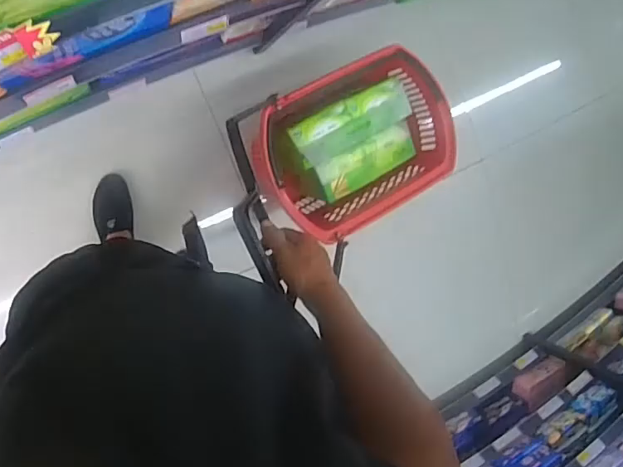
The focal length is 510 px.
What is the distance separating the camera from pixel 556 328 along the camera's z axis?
5.982 ft

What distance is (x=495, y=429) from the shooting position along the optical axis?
57.79 inches

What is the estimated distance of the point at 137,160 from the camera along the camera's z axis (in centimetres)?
124.5

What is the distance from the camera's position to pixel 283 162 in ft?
3.99

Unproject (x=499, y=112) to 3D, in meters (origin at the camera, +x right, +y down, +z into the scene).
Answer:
(0.719, -0.424, 1.766)

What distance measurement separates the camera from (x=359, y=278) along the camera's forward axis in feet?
5.55

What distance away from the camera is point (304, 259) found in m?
0.61

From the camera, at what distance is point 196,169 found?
1366mm

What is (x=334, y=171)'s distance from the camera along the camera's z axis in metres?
1.17

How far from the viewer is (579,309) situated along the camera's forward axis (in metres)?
1.91
